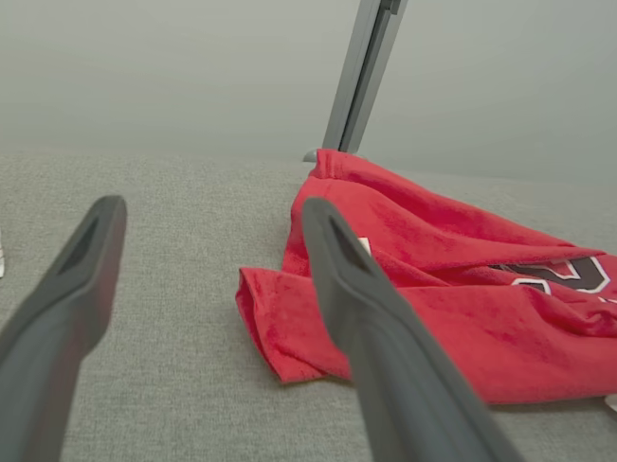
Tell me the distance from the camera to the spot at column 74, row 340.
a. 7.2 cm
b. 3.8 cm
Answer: a
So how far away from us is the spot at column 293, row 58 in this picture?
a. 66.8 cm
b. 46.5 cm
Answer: a
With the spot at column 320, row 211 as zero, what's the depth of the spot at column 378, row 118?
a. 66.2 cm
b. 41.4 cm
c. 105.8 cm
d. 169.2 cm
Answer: a
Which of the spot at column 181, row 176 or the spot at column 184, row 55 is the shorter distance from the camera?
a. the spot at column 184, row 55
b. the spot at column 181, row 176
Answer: b
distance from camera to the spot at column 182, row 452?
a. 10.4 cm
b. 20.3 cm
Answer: b
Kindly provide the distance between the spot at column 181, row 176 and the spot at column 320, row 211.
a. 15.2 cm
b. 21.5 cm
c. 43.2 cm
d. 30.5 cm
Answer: d
